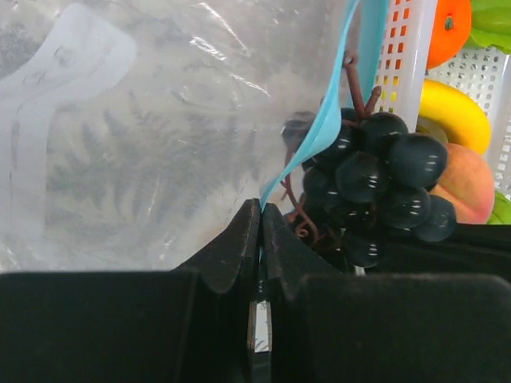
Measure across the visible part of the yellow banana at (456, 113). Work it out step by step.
True span ~ 3.4 cm
Endpoints: (443, 129), (470, 98)
Apparent span = sqrt((470 - 443)**2 + (129 - 98)**2) = 41 px
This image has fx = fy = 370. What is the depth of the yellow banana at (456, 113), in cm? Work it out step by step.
Distance = focal length * true span / apparent span = 370 * 3.4 / 41 = 30.7 cm
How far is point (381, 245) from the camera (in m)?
0.147
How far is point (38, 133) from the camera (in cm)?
23.2
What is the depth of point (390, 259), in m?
0.148
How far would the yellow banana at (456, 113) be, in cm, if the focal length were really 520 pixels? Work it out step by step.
Distance = focal length * true span / apparent span = 520 * 3.4 / 41 = 43.1 cm
